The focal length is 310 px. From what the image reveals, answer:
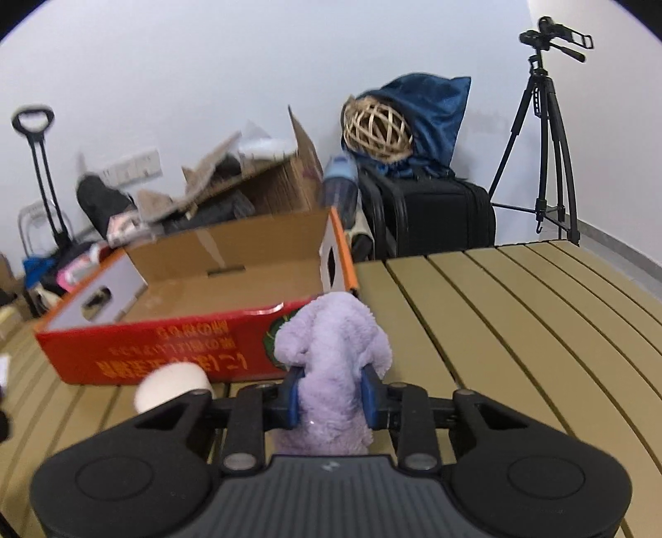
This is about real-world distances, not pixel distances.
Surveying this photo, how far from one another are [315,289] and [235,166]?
0.398 metres

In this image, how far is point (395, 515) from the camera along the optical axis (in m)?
0.042

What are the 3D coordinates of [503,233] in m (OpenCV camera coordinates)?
(0.664, -0.253, 1.051)

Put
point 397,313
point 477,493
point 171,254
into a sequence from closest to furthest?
point 477,493 < point 397,313 < point 171,254

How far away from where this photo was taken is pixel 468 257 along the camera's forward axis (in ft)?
1.312

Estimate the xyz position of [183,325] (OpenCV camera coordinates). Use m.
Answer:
(-0.107, 0.019, 0.201)

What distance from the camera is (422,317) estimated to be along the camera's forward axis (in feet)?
0.960

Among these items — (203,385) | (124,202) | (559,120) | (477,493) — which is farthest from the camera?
(124,202)

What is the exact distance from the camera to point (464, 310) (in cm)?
29.3

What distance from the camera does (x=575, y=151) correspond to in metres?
1.515

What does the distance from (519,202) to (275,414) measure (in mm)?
1263

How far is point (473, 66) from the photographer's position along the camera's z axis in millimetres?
757

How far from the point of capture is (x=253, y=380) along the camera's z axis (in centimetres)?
23.7

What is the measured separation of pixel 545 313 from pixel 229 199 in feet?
1.775

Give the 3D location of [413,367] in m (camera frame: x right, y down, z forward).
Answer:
(0.064, 0.055, 0.235)

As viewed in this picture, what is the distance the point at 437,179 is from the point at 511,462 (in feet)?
2.363

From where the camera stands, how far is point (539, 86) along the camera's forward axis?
1.831 feet

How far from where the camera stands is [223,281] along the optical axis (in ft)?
1.334

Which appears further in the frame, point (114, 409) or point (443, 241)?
point (443, 241)

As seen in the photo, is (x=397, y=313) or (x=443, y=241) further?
(x=443, y=241)

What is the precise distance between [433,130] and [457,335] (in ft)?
2.046

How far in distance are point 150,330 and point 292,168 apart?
0.431 m
